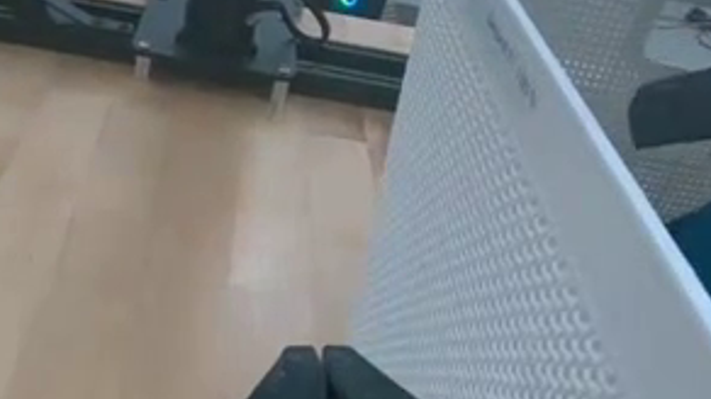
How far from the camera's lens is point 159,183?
0.491 m

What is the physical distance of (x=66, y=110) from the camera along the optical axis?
53.4cm

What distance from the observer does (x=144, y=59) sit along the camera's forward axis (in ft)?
1.947

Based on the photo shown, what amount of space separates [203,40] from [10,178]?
8.17 inches

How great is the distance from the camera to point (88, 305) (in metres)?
0.389

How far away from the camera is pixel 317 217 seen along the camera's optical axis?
19.87 inches

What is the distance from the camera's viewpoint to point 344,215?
0.515m

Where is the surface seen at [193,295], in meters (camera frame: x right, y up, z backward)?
(-0.088, -0.052, -0.415)

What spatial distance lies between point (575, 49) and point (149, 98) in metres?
0.335

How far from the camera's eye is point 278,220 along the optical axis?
1.613 feet

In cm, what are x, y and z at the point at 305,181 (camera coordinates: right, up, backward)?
(-3.5, 1.2, -53.6)

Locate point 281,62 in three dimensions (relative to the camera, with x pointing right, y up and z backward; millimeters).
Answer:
(-60, 106, -623)

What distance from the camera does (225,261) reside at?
17.53 inches

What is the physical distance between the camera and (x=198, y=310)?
0.407 metres
